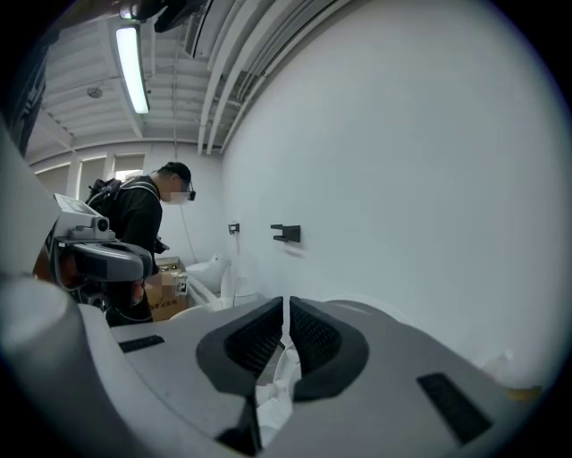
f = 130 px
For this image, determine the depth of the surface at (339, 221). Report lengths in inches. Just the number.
21.0
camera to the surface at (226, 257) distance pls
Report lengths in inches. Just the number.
90.2
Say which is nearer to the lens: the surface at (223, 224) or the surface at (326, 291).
surface at (326, 291)
